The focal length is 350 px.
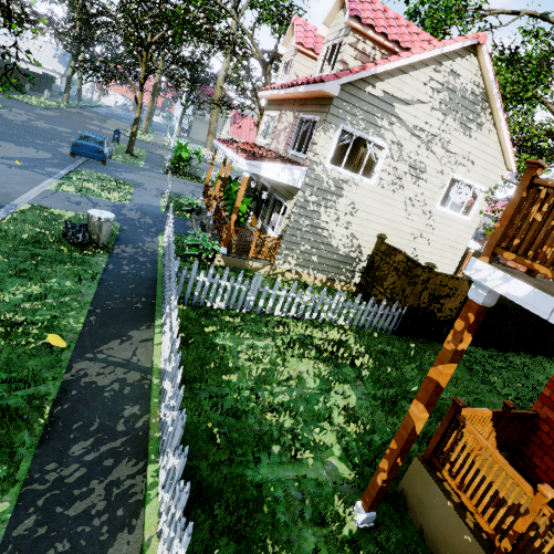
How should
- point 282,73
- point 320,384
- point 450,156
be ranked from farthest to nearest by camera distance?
point 282,73 → point 450,156 → point 320,384

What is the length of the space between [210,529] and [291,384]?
10.4 ft

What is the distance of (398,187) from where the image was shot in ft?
40.4

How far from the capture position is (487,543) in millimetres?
4110

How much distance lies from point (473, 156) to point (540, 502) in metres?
12.3

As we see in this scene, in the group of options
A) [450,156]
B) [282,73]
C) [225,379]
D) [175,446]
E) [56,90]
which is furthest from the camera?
[56,90]

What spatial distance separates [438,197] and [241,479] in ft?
39.1

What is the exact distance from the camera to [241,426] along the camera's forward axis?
18.4 ft

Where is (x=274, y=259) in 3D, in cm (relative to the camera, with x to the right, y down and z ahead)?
(-3, -65, 1235)

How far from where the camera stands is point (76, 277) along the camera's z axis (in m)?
8.52

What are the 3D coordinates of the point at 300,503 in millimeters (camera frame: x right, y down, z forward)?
(330, 2989, 4804)

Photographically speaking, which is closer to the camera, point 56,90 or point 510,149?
point 510,149

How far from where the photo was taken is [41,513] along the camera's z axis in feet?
13.0

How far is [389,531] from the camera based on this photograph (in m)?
4.79

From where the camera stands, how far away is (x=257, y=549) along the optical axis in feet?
13.7

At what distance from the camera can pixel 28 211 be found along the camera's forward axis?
1117 cm

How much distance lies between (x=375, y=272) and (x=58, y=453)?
10.5 metres

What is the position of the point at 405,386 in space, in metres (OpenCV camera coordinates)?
(3.06, 2.57, 8.27)

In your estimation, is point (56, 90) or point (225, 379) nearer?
point (225, 379)

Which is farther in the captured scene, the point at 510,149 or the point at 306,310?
the point at 510,149

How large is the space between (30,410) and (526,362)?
14929mm

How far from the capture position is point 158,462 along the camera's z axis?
191 inches

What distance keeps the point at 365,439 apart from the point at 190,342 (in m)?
3.83
